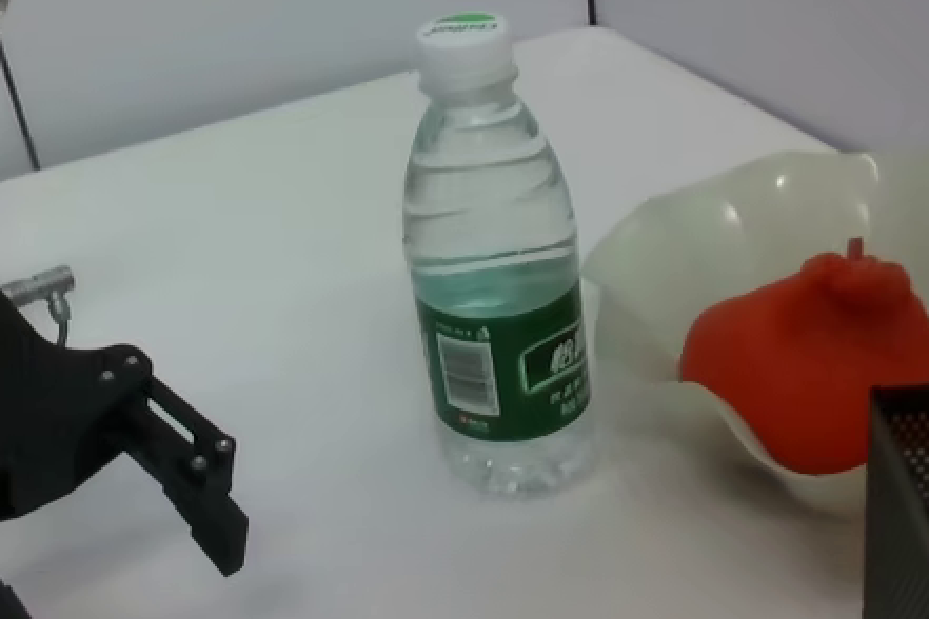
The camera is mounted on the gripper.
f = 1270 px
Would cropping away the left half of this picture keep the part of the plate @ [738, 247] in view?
yes

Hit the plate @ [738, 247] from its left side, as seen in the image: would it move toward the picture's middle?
no

